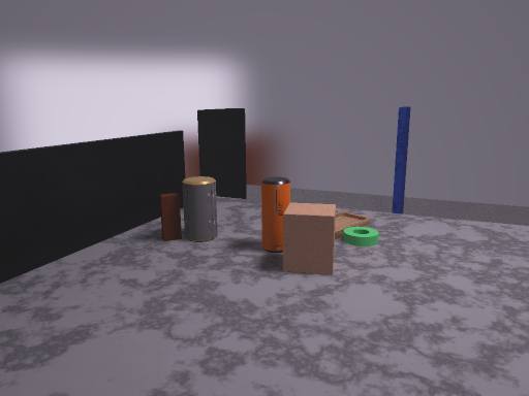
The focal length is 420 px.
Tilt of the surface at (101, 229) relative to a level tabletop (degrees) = 90
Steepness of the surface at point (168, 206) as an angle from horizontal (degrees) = 90
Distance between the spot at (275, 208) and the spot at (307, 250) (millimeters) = 113
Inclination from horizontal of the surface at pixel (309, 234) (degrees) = 90
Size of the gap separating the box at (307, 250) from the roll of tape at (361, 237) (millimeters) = 82
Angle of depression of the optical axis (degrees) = 13
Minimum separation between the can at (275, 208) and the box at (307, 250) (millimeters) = 17
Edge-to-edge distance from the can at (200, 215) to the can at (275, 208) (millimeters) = 106
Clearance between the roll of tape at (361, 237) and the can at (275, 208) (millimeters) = 114
